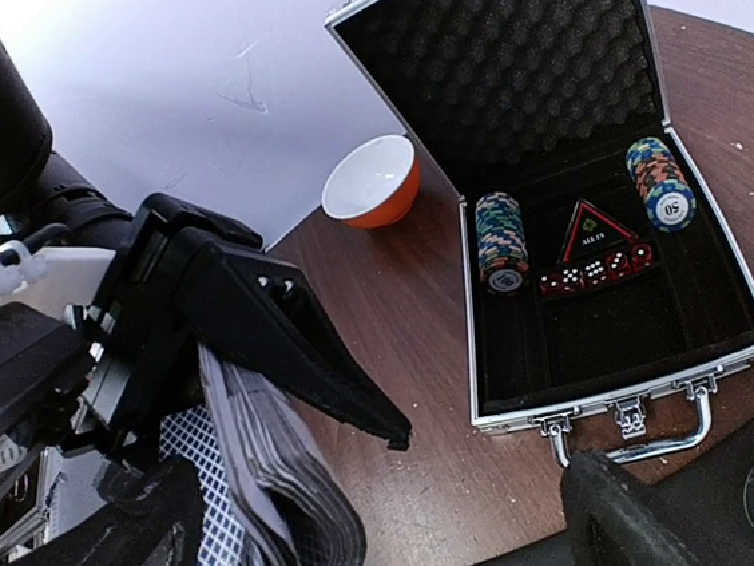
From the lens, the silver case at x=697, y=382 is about twenty-one centimetres away.
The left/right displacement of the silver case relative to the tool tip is nineteen centimetres right.
